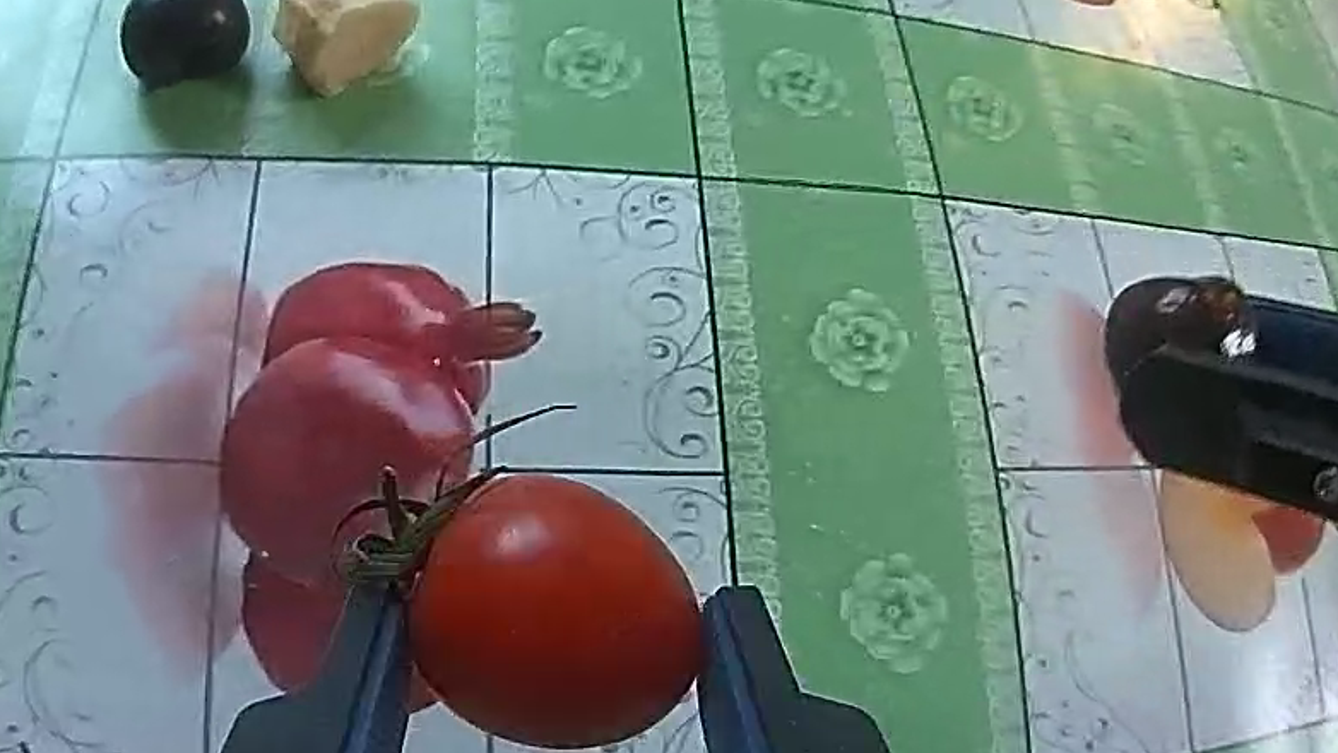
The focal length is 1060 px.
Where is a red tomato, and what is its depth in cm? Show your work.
Position in the image: (548, 606)
Endpoints: (447, 524), (659, 715)
Apparent span = √((659 − 447)² + (715 − 524)²) = 285 px
Real span ≈ 3.2 cm
Distance from the camera = focal length × real span / apparent span = 1060 × 3.2 / 285 = 11.9 cm
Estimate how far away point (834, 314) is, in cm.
22.3
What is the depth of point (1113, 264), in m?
0.24
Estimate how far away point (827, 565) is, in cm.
19.9
